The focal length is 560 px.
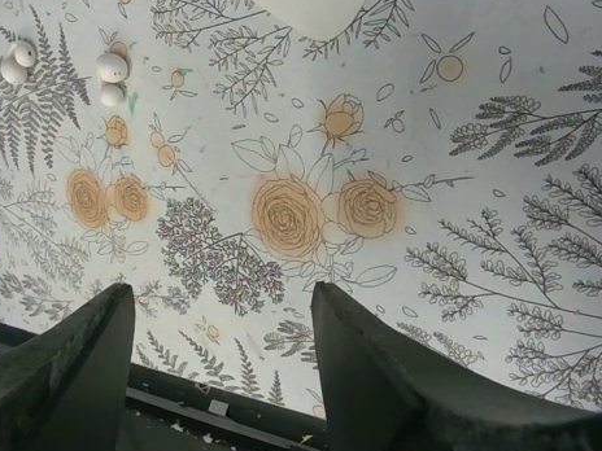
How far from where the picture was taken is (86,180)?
0.335 m

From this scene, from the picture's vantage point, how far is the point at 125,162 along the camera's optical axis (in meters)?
0.311

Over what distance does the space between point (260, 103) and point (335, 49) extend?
4.4 cm

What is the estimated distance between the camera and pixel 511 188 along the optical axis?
0.696 feet

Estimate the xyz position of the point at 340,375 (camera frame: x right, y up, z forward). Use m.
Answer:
(0.008, -0.030, 0.115)

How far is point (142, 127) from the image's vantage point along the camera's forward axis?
296mm

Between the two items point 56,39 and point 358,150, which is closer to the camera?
point 358,150

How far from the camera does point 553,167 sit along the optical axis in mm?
203

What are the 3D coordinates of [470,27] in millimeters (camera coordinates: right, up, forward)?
(57, 68, 203)

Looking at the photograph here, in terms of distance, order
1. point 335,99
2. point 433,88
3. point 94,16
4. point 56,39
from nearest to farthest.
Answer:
point 433,88, point 335,99, point 94,16, point 56,39

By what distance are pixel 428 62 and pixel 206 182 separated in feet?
0.407

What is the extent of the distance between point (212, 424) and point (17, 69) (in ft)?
0.829

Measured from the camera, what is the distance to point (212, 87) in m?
0.265

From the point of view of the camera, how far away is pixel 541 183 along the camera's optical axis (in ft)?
0.678

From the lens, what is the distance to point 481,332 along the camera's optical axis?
23.4 cm

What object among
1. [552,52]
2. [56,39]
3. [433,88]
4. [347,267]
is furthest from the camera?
[56,39]

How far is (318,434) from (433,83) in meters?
0.190

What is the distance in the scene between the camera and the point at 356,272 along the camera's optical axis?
0.256 m

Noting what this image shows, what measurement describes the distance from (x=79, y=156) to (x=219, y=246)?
0.114m

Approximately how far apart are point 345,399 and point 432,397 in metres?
0.035

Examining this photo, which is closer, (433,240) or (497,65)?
(497,65)

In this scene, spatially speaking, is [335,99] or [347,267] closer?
[335,99]

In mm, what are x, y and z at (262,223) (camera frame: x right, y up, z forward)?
(-19, 1, 274)
